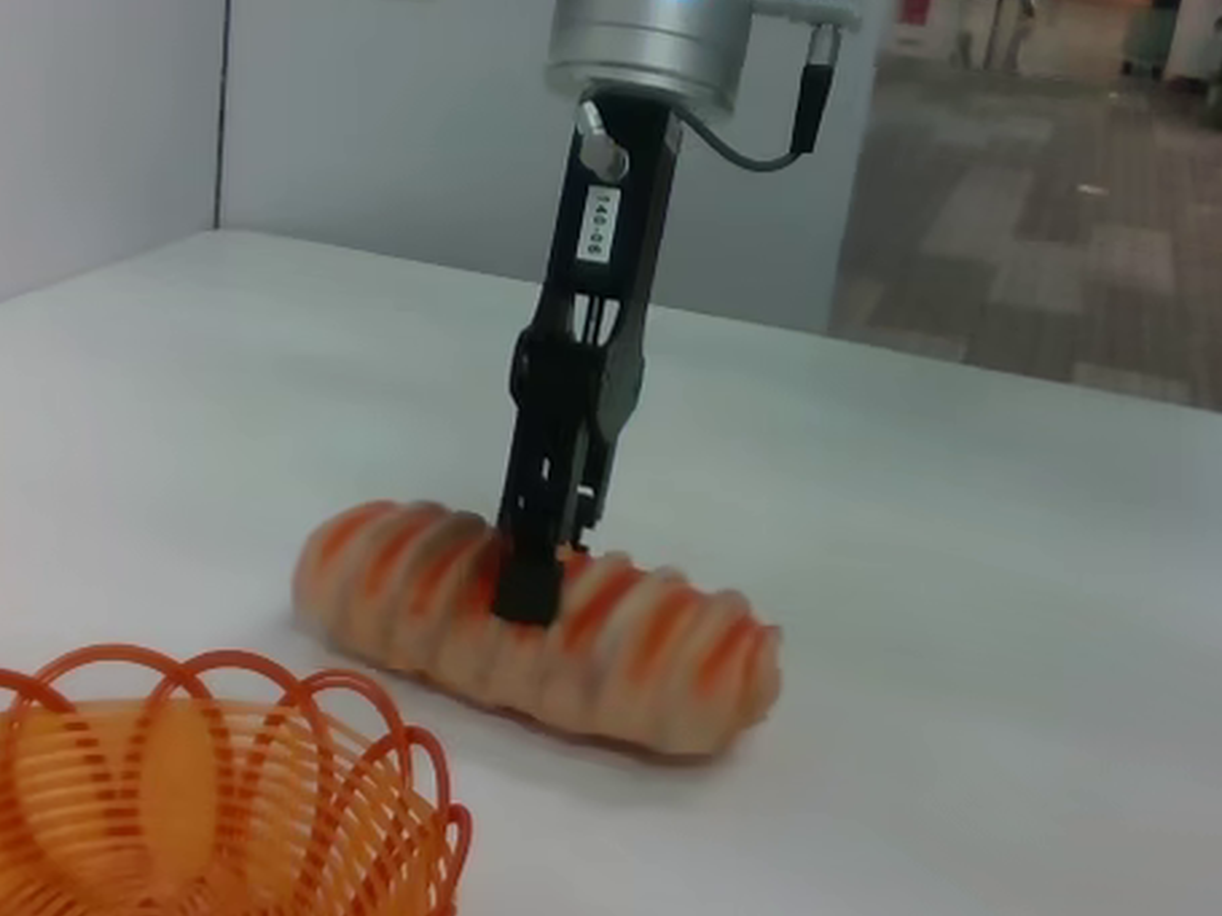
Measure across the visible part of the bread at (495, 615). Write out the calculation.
Actual size ≈ 13.6 cm
Opposite edges: (302, 560), (774, 695)
Size in the image = √((774 − 302)² + (695 − 560)²) = 491 px
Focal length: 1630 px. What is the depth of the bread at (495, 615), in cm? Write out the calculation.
Depth = focal length × actual size ÷ size in the image = 1630 × 13.6 ÷ 491 = 45.1 cm
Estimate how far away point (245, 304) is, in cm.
79.4
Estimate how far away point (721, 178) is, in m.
0.947
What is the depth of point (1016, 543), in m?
0.599
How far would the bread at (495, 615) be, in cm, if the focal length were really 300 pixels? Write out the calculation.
Depth = focal length × actual size ÷ size in the image = 300 × 13.6 ÷ 491 = 8.3 cm
